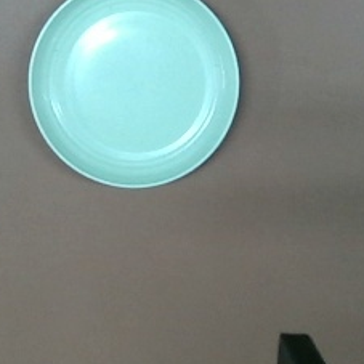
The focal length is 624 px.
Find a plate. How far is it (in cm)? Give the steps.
Position in the image: (134, 82)
Edges: (28, 83), (239, 83)
Size in the image = 239 - 28 = 211 px
Actual size ≈ 20.0 cm
Depth = focal length * actual size / size in the image = 624 * 20.0 / 211 = 59.1 cm
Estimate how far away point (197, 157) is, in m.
0.60
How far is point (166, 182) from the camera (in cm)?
60.0
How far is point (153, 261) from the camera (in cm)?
64.0
